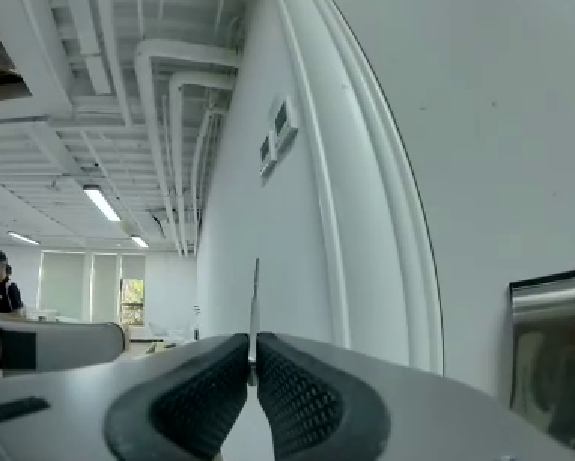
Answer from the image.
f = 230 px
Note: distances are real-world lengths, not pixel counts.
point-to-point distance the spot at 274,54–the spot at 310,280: 55.5 cm
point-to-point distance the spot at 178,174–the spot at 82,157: 121.0 cm
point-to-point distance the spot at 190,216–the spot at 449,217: 322.1 cm
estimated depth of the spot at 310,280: 35.1 cm
